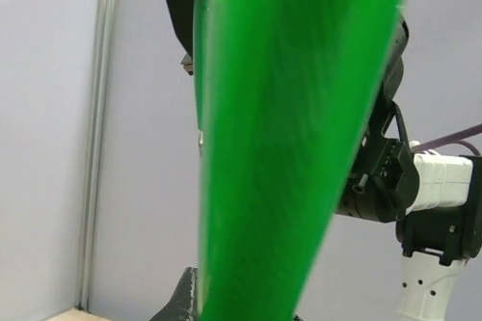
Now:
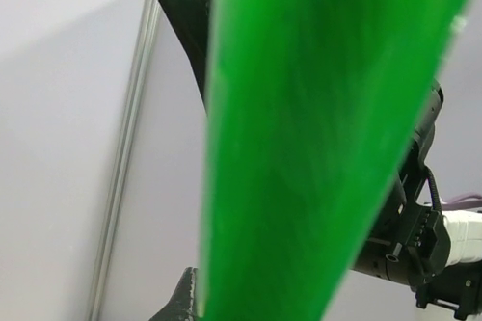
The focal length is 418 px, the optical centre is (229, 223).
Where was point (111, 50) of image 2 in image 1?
[71, 16]
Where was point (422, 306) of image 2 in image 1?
[408, 254]
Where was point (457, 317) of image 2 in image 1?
[442, 263]
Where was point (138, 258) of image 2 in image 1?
[123, 232]
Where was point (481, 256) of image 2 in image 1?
[463, 200]
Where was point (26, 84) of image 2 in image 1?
out of view
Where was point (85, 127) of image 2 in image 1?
[53, 101]
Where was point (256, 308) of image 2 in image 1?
moved
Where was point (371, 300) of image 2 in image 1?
[358, 254]
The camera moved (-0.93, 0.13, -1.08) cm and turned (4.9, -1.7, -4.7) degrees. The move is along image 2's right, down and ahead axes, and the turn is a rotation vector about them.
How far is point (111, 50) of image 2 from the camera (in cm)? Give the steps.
Match in image 1: (71, 16)
Lens distortion: small
With the camera's turn undone = (71, 16) rotated by (-4.9, 1.7, 4.7) degrees = (106, 50)
Parallax in x = 106 − 111 = -5 px, too small to triangulate
Estimated depth ≈ 98.8 cm
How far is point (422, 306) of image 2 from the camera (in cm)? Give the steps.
Match in image 1: (408, 254)
Lens distortion: small
With the camera's turn undone = (408, 254) rotated by (-4.9, 1.7, 4.7) degrees = (420, 306)
Parallax in x = 420 − 422 = -2 px, too small to triangulate
Estimated depth ≈ 51.1 cm
